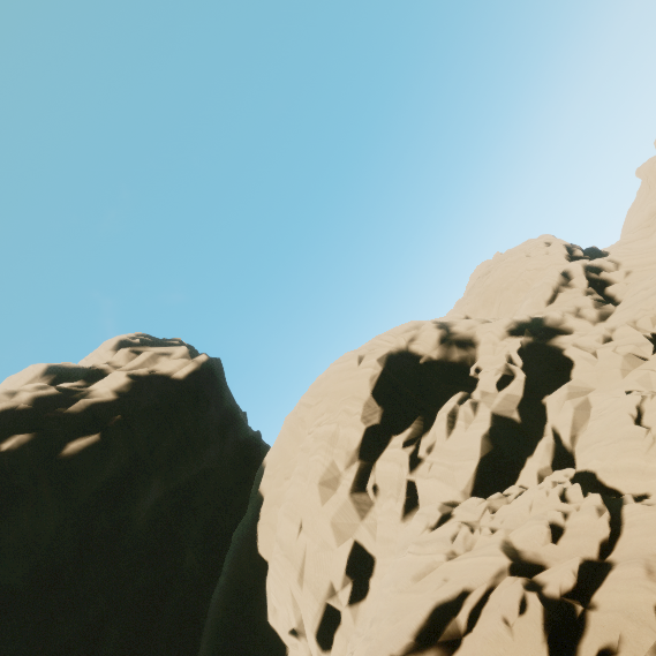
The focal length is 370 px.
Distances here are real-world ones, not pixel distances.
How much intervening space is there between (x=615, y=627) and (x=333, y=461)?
1049 cm

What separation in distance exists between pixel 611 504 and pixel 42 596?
76.7 feet

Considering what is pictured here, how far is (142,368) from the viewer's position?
3404cm

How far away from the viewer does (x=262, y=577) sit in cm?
1748

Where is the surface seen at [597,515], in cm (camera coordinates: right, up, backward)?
(631, -441, -836)

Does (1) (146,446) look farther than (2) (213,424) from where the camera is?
No

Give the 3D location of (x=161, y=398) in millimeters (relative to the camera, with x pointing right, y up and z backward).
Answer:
(-13041, -5635, -29536)

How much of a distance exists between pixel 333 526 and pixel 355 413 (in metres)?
4.52

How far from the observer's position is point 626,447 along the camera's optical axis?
11.4 m

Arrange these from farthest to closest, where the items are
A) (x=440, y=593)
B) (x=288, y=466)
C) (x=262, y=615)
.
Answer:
(x=288, y=466) → (x=262, y=615) → (x=440, y=593)

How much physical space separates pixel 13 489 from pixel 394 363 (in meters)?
20.6

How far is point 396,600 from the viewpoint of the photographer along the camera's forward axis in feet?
29.2

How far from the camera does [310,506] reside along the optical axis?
15048mm

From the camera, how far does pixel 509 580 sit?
298 inches

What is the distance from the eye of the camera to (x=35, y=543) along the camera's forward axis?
62.3 ft

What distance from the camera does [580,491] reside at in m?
9.64

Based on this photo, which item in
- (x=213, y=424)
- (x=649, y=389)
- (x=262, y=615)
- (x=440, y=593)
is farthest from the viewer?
(x=213, y=424)

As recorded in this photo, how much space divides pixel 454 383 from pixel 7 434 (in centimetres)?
2647

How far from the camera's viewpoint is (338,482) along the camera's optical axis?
14.9m

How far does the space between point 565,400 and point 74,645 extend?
2453cm

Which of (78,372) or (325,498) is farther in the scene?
(78,372)

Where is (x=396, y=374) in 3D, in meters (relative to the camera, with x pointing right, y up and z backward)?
(3.50, -2.41, -18.69)

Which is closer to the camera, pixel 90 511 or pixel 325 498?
pixel 325 498
